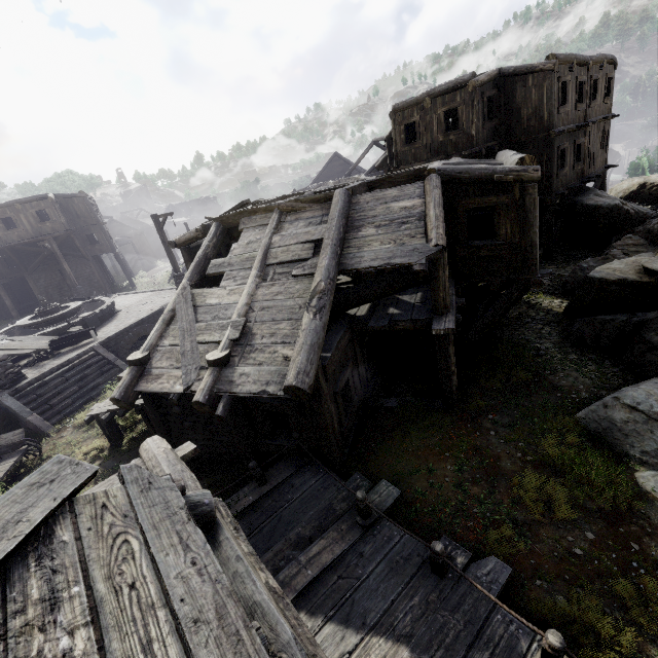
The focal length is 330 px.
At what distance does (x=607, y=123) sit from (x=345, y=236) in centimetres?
2181

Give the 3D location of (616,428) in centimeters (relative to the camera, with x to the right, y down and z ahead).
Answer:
(607, 210, 695)

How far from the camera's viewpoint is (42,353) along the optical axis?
14867mm

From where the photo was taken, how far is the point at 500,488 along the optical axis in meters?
6.59

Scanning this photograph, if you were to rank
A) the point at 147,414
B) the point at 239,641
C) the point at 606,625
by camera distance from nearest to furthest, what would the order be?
the point at 239,641 < the point at 606,625 < the point at 147,414

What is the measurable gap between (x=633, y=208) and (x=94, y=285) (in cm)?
4083

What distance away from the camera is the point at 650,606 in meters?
4.57

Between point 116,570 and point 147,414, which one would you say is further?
point 147,414

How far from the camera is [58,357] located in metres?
14.7

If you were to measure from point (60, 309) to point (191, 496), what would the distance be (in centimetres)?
2103

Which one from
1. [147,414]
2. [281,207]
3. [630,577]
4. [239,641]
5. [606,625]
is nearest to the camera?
[239,641]

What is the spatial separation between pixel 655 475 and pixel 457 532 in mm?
3819

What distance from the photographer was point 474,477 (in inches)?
273

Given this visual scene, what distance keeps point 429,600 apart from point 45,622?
491 centimetres

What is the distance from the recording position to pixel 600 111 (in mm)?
18500

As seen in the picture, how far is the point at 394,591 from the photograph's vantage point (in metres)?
5.07

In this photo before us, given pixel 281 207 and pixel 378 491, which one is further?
pixel 281 207

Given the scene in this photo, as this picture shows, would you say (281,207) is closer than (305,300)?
No

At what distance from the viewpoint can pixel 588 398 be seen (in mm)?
8211

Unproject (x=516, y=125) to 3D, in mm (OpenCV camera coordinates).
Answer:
(8951, -9687, 15695)

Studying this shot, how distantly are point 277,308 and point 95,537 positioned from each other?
5701 millimetres

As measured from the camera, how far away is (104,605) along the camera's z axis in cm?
208

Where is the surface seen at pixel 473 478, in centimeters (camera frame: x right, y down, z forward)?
(303, 314, 691)
